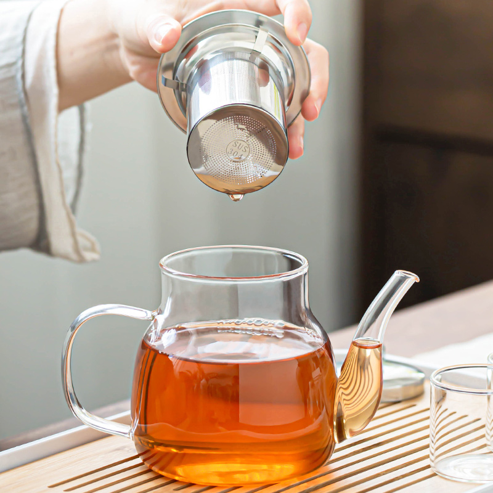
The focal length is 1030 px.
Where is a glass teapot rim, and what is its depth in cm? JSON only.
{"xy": [235, 279], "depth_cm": 49.6}
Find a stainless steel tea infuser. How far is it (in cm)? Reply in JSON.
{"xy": [235, 97], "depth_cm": 49.7}
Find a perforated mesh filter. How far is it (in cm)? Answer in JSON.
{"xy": [237, 148], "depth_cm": 50.8}
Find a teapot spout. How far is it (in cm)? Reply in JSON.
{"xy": [367, 360], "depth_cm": 52.2}
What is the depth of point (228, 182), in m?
0.517
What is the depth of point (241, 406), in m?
0.481
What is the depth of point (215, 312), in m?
0.505
